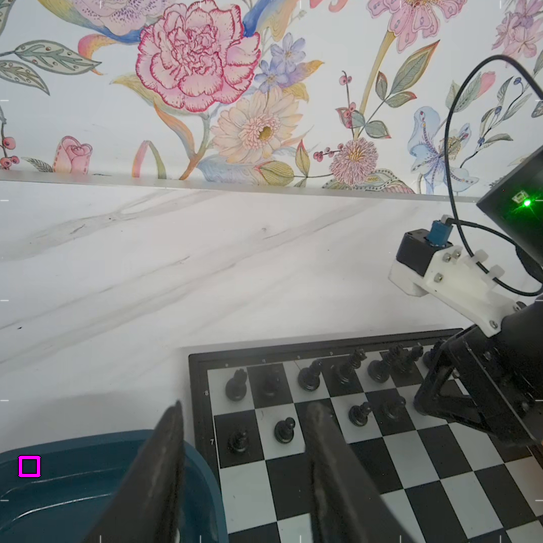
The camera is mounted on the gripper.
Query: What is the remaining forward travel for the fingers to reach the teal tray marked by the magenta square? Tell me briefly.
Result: About 6.4 centimetres.
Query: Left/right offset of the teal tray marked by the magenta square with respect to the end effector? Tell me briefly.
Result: Around 12.9 centimetres left.
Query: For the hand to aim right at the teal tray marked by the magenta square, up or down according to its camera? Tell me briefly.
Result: Move the hand down.
